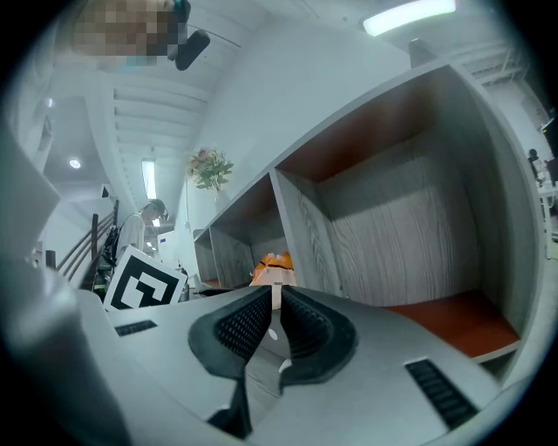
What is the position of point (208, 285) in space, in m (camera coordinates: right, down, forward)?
(-0.288, 0.261, 0.474)

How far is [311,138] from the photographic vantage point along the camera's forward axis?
136 mm

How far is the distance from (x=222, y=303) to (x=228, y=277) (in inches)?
14.23

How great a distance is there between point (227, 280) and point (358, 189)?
16.64 inches

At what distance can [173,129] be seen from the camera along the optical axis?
4.333ft

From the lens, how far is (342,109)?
0.347ft

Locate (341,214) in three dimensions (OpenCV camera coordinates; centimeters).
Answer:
(12.0, -1.4, 23.9)

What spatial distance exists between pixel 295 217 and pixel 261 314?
0.399ft

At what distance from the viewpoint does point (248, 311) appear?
0.072 m

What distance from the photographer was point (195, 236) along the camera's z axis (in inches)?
24.54

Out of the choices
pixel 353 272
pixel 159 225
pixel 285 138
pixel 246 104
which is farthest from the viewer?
pixel 159 225

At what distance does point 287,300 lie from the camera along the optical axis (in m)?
0.094

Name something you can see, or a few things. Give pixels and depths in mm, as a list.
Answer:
- pack [271, 266]: 223 mm

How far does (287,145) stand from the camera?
0.333 meters

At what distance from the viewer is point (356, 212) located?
0.723 ft

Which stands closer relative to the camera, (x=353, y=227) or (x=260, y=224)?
(x=353, y=227)

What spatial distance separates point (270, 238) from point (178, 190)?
2.906 meters
